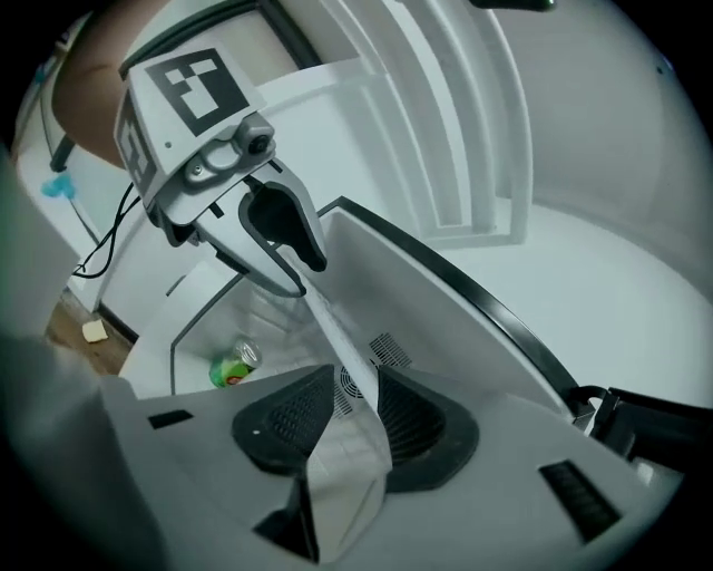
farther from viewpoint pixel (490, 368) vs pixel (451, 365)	pixel (451, 365)
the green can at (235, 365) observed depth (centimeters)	24.9
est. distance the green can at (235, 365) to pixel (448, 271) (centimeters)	35.6
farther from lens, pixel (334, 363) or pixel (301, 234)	pixel (334, 363)
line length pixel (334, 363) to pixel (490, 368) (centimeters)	28.3
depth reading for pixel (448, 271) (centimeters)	14.9
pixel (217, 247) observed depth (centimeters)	9.2
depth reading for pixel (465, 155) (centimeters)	62.9
